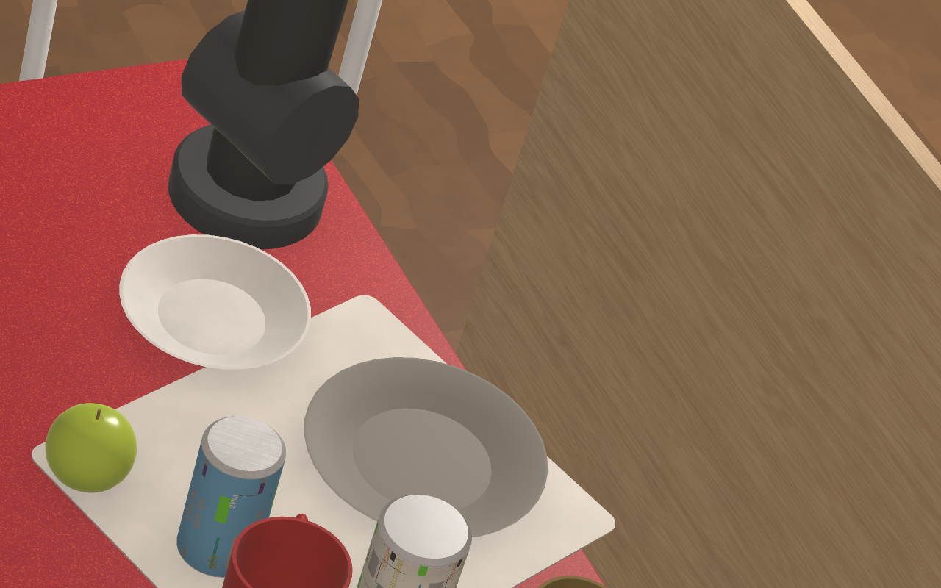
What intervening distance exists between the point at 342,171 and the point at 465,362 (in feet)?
1.59

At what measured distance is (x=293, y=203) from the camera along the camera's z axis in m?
2.78

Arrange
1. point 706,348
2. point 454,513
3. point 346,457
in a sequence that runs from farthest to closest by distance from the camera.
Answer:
point 706,348, point 346,457, point 454,513

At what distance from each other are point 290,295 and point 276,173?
0.11 m

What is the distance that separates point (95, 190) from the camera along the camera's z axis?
278.2 centimetres

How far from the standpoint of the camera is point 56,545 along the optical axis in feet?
8.10

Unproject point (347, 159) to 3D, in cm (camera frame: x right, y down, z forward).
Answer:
(-15.2, -16.6, 388.7)

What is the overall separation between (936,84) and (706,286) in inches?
53.90

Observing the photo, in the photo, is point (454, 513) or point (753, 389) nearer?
point (454, 513)

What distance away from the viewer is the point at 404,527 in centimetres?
241.3

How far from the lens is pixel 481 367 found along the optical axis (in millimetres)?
3436

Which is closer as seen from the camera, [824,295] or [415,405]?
[415,405]

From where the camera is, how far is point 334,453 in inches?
102.16

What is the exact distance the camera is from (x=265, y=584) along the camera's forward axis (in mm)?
2436

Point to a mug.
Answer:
(287, 556)

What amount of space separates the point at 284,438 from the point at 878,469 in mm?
560

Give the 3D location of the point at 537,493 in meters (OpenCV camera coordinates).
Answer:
(0.055, 0.165, 2.601)

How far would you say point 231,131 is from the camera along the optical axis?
2712 mm
